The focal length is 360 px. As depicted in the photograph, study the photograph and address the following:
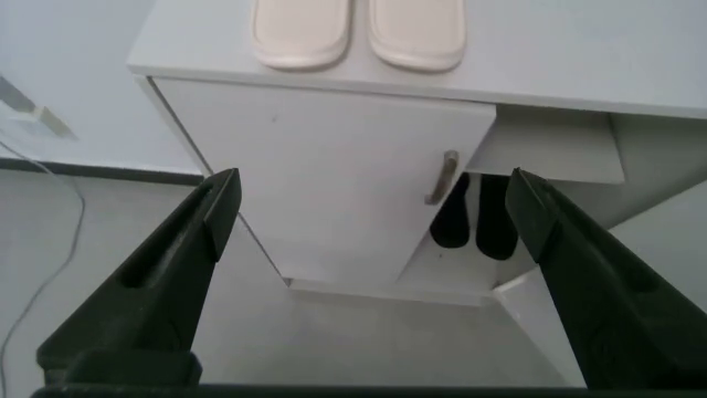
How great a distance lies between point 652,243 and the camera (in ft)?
1.55

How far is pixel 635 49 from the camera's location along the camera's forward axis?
0.985ft

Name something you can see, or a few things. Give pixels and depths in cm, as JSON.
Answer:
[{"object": "shelf", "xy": [554, 149], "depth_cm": 50.6}]

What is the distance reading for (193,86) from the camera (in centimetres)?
31.1

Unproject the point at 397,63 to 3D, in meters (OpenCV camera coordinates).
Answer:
(0.038, -0.109, 0.289)

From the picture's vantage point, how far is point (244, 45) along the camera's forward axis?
31.2 centimetres

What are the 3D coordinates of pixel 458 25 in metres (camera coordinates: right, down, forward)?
(0.092, -0.146, 0.301)

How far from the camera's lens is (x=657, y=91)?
28.0cm

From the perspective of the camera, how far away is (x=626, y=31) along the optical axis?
31.1 centimetres

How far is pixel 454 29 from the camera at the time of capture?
299 millimetres

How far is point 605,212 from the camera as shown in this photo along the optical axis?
0.56m
